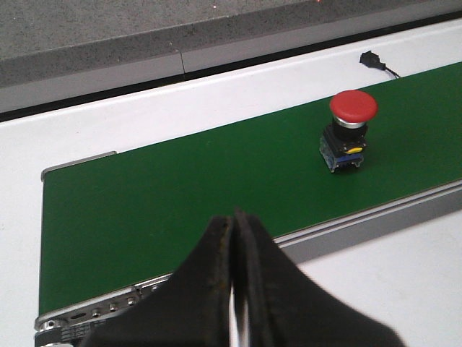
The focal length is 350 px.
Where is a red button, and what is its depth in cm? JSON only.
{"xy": [354, 106], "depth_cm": 29.1}
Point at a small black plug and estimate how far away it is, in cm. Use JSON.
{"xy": [369, 58], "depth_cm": 55.0}
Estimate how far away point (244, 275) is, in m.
0.096
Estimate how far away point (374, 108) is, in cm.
28.8
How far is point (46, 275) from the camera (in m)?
0.298
